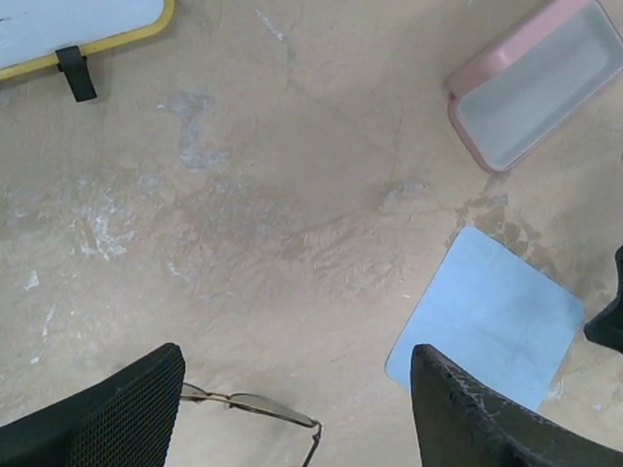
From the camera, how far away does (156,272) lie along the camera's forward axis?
0.36 meters

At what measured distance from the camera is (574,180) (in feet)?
1.42

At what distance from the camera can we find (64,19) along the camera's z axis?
12.29 inches

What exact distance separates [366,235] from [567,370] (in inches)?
8.46

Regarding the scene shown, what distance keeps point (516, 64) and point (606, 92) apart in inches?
3.56

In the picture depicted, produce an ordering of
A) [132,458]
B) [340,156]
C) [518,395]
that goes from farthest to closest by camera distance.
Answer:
[518,395] > [340,156] > [132,458]

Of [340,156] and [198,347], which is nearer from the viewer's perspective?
[198,347]

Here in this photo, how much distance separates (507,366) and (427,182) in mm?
165

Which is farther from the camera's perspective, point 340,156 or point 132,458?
point 340,156

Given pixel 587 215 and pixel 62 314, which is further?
pixel 587 215

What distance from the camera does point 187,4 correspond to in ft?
1.20

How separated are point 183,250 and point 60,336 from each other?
0.10 metres

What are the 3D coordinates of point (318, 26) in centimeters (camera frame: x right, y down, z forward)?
(0.5, -15.0, 38.6)

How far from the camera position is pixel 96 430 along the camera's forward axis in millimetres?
90

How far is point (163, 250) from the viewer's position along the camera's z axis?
0.36 m

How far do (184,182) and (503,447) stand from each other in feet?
1.03

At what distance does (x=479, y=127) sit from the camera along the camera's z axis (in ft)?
1.35

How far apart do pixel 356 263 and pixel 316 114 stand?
11.3 centimetres

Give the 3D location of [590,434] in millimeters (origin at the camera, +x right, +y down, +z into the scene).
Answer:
(244, 175, 432)

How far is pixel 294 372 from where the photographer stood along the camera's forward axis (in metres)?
0.38

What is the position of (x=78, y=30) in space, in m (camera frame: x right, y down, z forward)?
(-0.138, -0.120, 0.317)

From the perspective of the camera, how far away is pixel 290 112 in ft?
1.25

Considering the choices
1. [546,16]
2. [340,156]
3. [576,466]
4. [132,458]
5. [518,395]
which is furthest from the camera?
[518,395]
